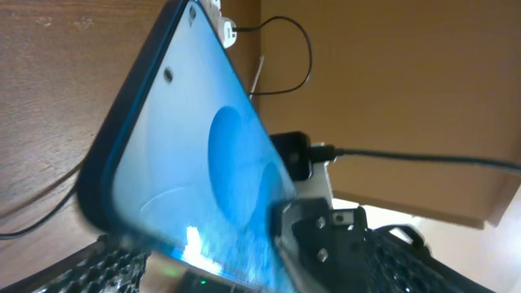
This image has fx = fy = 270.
**Question:** gripper cam: up or down to line up with the phone located at (183, 179)?
a) up b) down
**Answer:** a

**Question:** Operator check: the phone located at (183, 179) left or right of TCP?
a) left b) right
**Answer:** a

**Question:** What's the camera depth reading for the phone located at (183, 179)?
a) 2 cm b) 7 cm c) 3 cm
**Answer:** b

